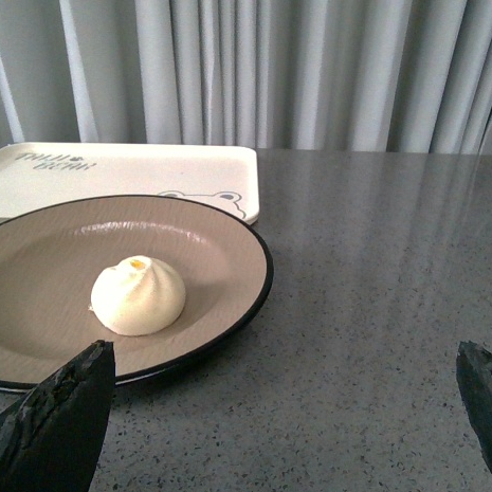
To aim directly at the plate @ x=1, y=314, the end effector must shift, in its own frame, down.
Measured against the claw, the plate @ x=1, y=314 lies left.
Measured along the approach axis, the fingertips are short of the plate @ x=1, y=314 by 13.8 centimetres.
